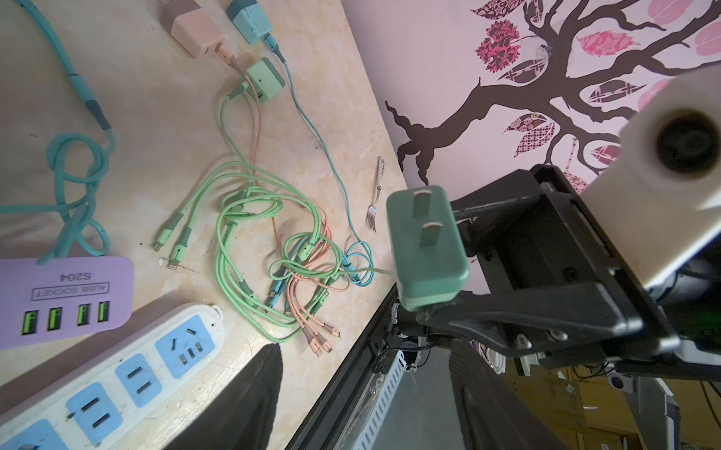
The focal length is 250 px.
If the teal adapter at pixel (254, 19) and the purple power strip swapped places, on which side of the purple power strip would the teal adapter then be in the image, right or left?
Left

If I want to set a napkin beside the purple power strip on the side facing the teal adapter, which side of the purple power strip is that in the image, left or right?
Right

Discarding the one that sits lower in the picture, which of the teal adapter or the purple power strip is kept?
The teal adapter

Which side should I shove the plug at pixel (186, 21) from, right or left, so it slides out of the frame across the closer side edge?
Right

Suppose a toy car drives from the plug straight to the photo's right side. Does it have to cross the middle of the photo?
Yes

